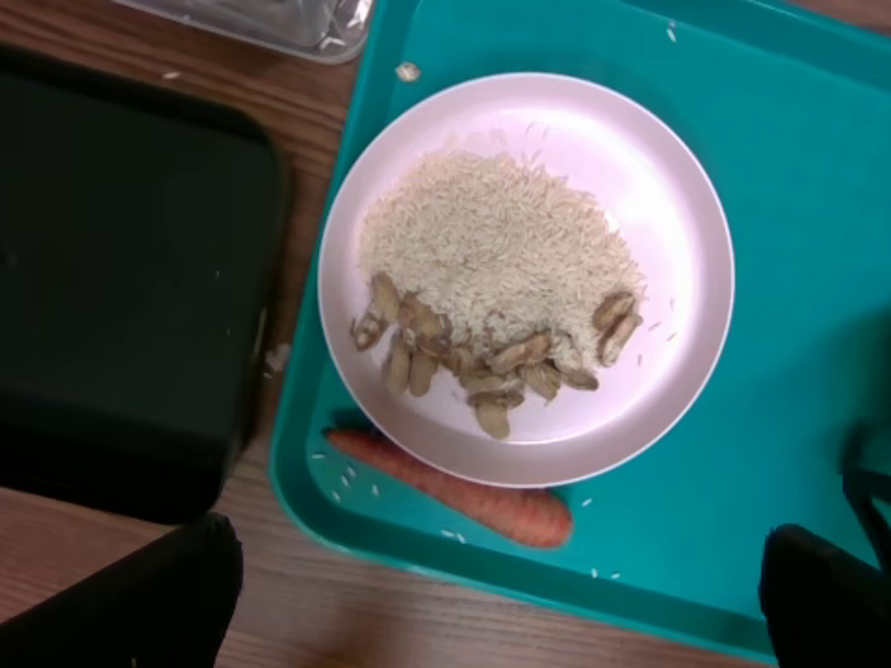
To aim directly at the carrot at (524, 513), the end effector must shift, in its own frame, down.
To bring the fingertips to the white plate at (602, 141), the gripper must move 45 mm right, 31 mm up and 213 mm forward.
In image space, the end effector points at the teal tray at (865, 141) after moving up.
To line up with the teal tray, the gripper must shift right.
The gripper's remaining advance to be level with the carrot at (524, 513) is 154 mm.
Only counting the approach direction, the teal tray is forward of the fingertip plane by 220 mm.
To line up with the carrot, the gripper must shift right.
